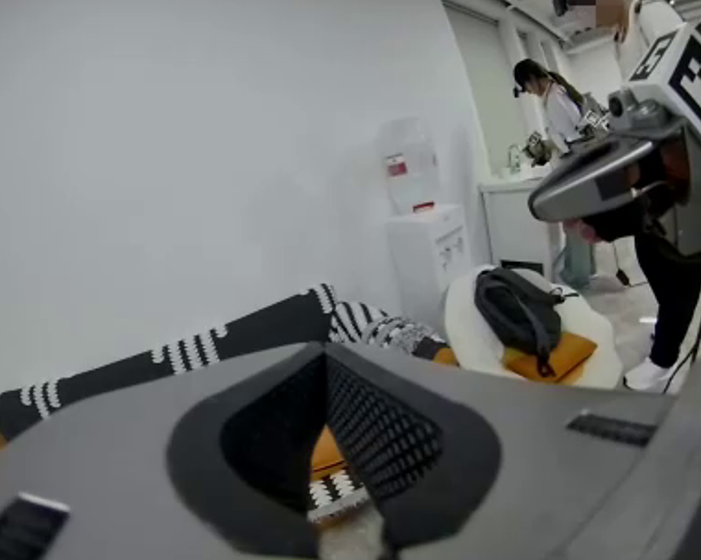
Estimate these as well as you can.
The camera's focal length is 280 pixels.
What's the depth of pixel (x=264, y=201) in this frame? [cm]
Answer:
Around 105.8 cm.
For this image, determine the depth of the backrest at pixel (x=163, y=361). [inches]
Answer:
Somewhere near 35.3 in.
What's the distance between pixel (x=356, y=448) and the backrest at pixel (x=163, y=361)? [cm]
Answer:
Estimated: 107.5 cm.
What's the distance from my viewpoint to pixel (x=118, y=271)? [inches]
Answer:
About 31.3 in.
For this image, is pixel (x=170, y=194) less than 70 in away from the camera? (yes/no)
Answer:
yes
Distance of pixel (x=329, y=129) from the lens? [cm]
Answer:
116.2 cm, roughly.
